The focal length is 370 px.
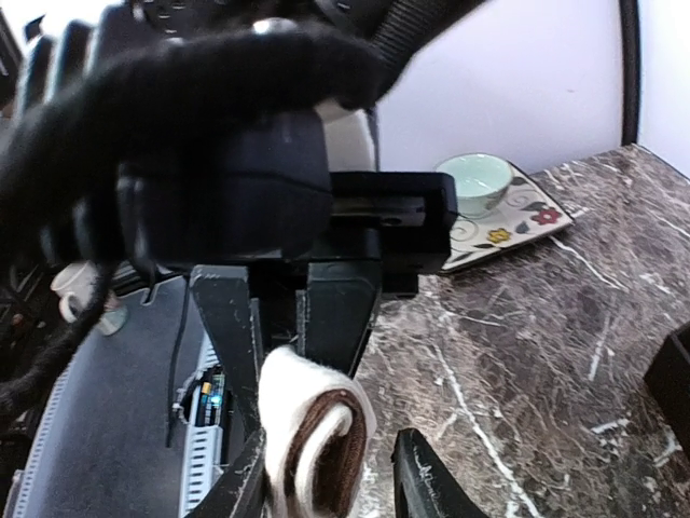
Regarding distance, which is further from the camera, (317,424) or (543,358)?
(543,358)

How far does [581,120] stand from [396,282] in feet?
2.171

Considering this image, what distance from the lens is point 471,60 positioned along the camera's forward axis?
0.493 metres

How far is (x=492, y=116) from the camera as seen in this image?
54.8cm

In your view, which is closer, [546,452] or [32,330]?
[546,452]

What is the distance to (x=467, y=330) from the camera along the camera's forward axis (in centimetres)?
39.1

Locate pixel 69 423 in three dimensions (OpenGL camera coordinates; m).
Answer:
(-0.436, -0.269, -0.457)

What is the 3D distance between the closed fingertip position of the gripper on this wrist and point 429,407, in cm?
27.9

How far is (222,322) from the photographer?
0.104m

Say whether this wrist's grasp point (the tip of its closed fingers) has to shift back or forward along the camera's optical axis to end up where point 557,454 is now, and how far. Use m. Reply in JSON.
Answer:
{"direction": "forward", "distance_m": 0.161}

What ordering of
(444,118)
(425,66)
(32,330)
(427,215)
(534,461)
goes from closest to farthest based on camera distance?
(427,215), (534,461), (425,66), (444,118), (32,330)

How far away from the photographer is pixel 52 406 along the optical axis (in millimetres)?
500

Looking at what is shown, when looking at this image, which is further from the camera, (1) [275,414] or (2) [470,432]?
(2) [470,432]

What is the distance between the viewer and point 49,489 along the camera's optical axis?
363mm

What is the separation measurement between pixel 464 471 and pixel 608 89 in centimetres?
69.1

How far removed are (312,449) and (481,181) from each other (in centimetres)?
51.2

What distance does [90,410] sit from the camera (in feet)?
1.537

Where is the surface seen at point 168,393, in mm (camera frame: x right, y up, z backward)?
(-230, -185, -454)

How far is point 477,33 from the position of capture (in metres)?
0.466

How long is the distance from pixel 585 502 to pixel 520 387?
0.133m

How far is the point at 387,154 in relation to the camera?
0.582 meters

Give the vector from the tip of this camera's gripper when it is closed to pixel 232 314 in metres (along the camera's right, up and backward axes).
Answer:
(-0.030, 0.036, -0.010)

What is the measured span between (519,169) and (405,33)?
53.2 centimetres

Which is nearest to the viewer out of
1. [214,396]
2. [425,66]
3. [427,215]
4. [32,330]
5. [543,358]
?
[427,215]

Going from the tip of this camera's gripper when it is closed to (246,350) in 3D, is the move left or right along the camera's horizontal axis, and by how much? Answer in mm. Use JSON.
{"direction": "left", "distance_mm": 26}

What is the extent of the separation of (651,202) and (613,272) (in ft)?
0.594

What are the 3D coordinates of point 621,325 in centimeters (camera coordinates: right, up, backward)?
(31.3, -7.2, -31.5)
